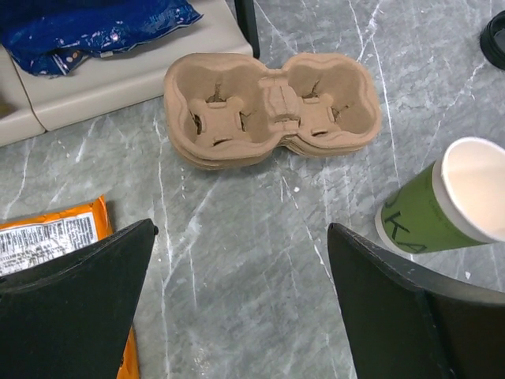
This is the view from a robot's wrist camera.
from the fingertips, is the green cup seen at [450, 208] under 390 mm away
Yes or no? yes
